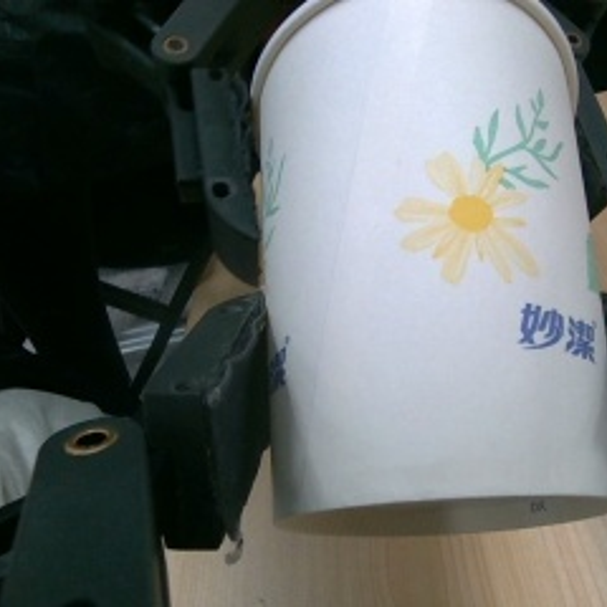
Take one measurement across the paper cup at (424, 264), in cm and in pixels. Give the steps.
Physical size: about 4.8 cm
Endpoints: (263, 273), (591, 256)
Size in the image = sqrt((591 - 263)^2 + (273 - 256)^2) = 328 px
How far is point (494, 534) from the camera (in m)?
0.219
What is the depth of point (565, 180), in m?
0.078
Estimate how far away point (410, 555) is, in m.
0.219
